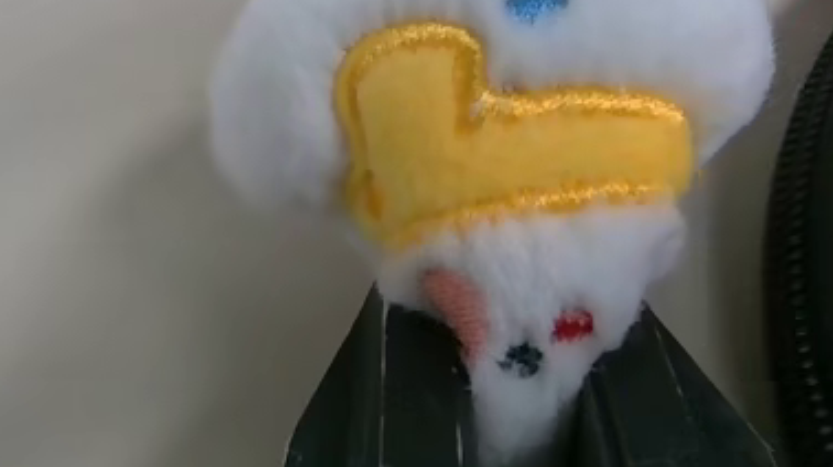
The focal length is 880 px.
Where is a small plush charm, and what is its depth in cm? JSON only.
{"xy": [501, 73], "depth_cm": 7.3}
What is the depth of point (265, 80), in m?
0.077
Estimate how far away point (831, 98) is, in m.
0.108
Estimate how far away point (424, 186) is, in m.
0.072
